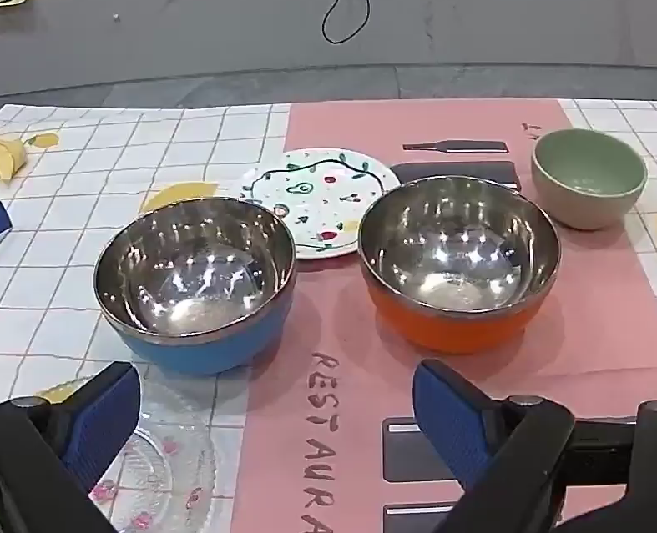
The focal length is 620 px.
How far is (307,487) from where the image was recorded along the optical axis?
1.089 feet

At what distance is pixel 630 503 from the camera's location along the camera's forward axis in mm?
68

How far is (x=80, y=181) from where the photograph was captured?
1.845 feet

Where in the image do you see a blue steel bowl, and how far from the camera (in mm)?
(199, 294), 397 mm

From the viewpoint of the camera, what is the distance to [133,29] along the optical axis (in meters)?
1.505

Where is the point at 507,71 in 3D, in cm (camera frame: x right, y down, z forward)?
(48.1, -50.6, 154.1)

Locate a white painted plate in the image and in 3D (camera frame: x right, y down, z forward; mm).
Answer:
(320,202), at (-7, -53, 510)

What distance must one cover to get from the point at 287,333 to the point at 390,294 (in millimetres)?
95

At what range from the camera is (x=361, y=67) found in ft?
5.141

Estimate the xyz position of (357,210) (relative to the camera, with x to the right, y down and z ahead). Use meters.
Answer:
(0.024, -0.045, 0.499)

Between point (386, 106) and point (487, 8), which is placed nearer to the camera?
point (386, 106)

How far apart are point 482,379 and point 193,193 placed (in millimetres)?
298

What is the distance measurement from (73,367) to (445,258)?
10.37 inches

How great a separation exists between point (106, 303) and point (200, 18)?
1323 millimetres

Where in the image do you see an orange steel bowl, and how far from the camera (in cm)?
(459, 264), 41.2 cm

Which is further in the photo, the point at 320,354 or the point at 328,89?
the point at 328,89

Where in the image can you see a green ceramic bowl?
(588, 177)

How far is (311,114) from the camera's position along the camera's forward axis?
624 mm

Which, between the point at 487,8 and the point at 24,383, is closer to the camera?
the point at 24,383

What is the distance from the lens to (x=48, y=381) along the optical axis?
0.388 m

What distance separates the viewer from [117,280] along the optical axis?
0.377 metres
